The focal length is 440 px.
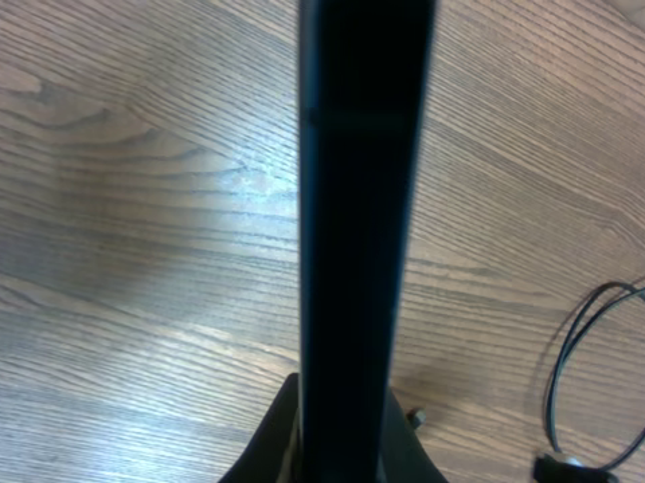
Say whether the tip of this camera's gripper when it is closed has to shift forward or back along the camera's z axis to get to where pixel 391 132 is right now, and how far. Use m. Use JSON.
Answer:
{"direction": "back", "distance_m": 0.054}

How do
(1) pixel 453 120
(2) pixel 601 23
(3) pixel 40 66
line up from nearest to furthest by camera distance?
(3) pixel 40 66 → (1) pixel 453 120 → (2) pixel 601 23

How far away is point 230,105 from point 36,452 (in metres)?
0.28

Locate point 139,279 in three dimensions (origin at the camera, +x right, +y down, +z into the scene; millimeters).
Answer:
(-127, 26, 300)

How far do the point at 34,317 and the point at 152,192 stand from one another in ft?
0.37

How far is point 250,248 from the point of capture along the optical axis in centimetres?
32.0

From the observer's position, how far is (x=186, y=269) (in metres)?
0.31

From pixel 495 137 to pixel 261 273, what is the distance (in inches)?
8.90

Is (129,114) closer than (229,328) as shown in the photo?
Yes

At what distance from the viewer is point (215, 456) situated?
1.112 feet

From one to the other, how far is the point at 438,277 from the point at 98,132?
0.920 ft

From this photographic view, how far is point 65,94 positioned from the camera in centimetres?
26.8

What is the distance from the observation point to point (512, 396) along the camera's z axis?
0.42 m

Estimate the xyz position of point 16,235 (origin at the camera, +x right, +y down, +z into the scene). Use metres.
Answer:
(-0.193, -0.004, 0.273)

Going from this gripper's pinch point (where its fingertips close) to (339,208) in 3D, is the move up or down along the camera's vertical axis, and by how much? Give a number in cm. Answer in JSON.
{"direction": "up", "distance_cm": 3.7}

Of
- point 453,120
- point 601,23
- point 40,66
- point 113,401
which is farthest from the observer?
point 601,23

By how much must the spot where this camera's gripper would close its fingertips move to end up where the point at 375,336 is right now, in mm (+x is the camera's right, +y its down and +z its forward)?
(8, -23, -43)

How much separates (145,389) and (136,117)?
7.53 inches

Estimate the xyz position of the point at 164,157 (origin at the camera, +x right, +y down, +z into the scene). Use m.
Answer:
(-0.106, -0.056, 0.292)

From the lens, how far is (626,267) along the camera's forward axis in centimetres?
44.3

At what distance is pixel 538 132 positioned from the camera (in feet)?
1.25

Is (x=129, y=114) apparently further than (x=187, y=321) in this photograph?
No

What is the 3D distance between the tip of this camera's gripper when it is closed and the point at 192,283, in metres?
0.23

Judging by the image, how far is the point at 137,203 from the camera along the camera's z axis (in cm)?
29.2

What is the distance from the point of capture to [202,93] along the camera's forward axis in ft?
0.96

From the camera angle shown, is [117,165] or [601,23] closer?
[117,165]

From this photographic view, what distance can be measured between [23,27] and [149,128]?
0.09 metres
